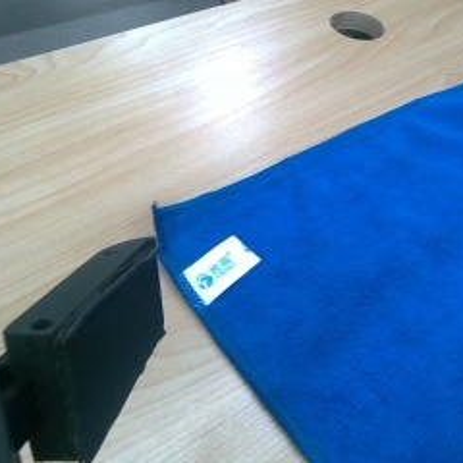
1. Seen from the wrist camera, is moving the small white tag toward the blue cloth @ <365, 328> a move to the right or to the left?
right
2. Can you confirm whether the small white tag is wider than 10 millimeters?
yes
